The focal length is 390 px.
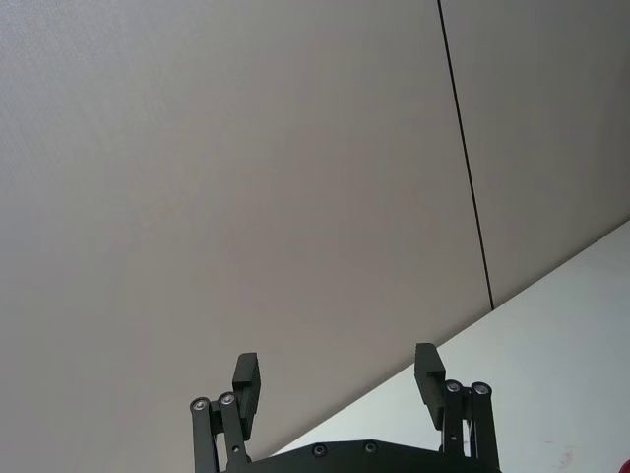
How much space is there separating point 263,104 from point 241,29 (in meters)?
0.07

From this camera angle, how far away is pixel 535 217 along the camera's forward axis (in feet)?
1.73

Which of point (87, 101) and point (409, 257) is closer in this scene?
point (87, 101)

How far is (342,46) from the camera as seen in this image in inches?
14.67

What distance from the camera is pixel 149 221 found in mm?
324

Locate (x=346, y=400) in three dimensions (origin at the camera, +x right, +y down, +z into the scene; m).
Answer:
(0.034, 0.194, 0.443)

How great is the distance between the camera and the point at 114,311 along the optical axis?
323mm

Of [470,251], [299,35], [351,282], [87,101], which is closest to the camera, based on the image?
[87,101]

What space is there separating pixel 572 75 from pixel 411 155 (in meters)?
0.28

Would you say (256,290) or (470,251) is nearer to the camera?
(256,290)

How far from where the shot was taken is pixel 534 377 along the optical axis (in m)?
0.43

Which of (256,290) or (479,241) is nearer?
(256,290)

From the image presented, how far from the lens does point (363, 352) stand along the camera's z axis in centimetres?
43.4

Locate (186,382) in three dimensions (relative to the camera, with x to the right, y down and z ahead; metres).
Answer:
(-0.122, 0.142, 0.360)

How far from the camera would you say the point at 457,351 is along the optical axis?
0.47m

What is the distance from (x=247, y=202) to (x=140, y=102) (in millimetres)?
119

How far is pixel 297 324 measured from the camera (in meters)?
0.39

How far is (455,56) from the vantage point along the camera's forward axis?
0.43 meters

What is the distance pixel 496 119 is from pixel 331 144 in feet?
0.74

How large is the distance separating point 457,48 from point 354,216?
0.728ft

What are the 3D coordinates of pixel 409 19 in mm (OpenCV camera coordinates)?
(97, -219, 399)

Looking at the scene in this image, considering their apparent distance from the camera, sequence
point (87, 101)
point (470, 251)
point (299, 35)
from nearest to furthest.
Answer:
1. point (87, 101)
2. point (299, 35)
3. point (470, 251)

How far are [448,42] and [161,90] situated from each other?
1.003ft
